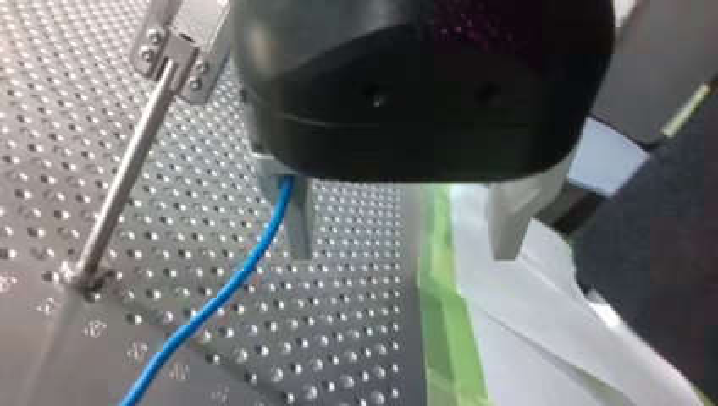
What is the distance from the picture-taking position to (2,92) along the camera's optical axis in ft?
1.02

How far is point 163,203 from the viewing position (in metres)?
0.31

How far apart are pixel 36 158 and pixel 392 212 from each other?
30.9 centimetres

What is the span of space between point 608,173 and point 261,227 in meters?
0.78

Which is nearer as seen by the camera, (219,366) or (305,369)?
(219,366)

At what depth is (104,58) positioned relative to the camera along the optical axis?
0.42 metres

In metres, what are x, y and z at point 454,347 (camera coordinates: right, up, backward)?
(0.065, -0.093, -0.372)

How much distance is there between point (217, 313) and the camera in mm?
266

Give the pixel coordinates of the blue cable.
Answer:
[226, 293]

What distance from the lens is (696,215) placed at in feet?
2.27

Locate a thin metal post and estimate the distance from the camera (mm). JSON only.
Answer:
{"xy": [127, 180], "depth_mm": 211}

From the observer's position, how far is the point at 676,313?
679 mm

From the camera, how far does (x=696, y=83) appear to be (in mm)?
1091

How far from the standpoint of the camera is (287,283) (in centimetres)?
32.0

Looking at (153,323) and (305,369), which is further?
(305,369)

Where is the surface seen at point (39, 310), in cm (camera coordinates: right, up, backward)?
(-13.3, -3.7, -21.1)

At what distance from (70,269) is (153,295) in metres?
0.04

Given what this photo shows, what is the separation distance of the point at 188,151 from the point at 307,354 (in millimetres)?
188

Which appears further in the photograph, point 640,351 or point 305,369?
point 640,351
